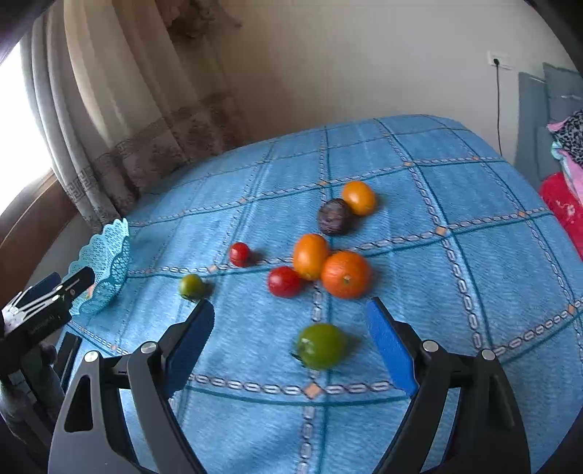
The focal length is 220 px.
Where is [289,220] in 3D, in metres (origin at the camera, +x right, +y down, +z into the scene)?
(0.000, -0.025, 0.274)

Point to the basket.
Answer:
[109,263]

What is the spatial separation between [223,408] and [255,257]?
0.525 ft

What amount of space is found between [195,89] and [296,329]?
0.919m

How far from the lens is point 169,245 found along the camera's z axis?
31.3 centimetres

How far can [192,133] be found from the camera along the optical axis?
0.733 meters

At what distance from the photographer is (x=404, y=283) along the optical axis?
16.7 cm

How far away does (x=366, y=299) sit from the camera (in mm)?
171

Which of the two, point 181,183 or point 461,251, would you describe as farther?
point 181,183

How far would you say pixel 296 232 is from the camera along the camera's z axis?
255 mm

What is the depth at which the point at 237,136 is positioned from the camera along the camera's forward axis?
1101mm

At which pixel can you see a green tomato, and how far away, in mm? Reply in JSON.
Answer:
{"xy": [321, 345], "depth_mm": 130}

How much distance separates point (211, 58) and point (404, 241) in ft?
4.036

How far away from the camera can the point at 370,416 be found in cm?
10.7

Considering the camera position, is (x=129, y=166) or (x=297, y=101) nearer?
(x=129, y=166)

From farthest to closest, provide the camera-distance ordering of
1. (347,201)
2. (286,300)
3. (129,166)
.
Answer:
(129,166) > (347,201) > (286,300)

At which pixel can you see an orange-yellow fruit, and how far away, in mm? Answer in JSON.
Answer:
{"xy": [310, 255], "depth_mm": 186}

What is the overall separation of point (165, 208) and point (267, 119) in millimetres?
877

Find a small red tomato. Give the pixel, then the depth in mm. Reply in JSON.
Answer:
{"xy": [239, 253], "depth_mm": 229}

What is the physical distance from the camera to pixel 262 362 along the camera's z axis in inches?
6.27

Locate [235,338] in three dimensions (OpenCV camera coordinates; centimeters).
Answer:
(-4.8, 8.7, 18.1)

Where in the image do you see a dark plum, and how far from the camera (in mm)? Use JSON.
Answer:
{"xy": [334, 216], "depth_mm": 223}
